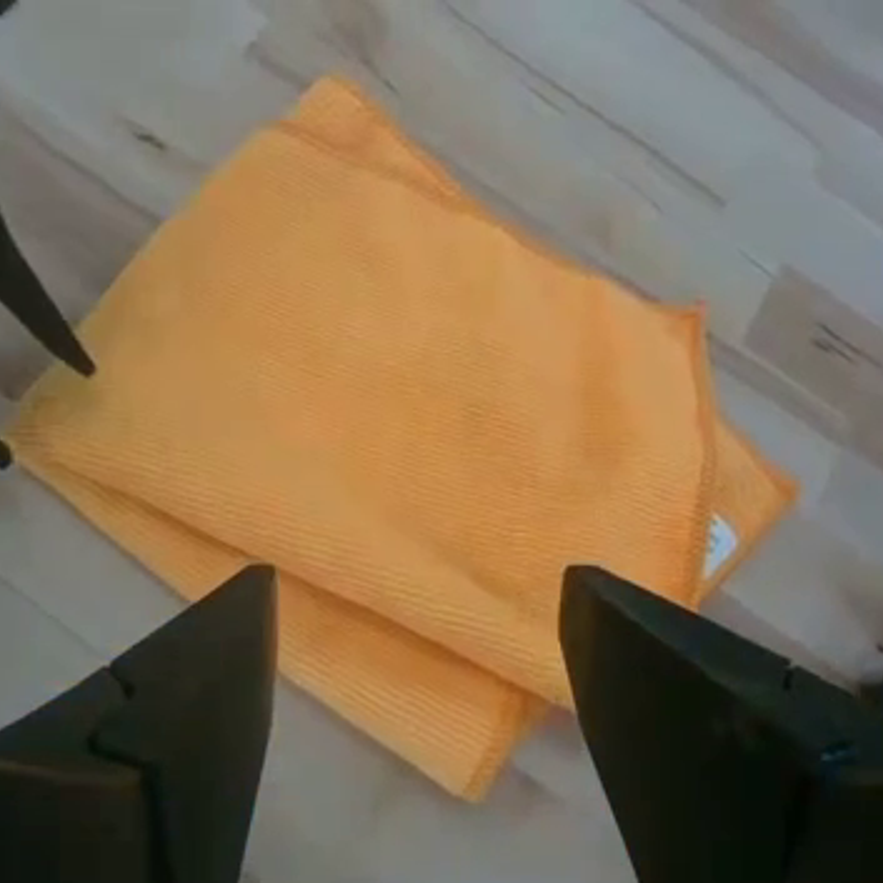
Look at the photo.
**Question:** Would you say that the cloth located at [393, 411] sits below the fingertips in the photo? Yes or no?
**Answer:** No.

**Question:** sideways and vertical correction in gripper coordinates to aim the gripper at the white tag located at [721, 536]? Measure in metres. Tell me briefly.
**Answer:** Shift 0.117 m to the right and 0.068 m down.

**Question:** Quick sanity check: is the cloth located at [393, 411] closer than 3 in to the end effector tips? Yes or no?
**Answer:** no

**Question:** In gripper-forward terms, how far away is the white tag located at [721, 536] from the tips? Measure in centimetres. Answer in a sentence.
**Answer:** For the fingertips to be even with the white tag located at [721, 536], the arm must advance 15.3 cm.

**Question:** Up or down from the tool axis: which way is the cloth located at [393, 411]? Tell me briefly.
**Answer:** Move the gripper down.

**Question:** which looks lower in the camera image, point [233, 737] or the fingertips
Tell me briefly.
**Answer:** In the camera image, point [233, 737] appears lower than the fingertips.

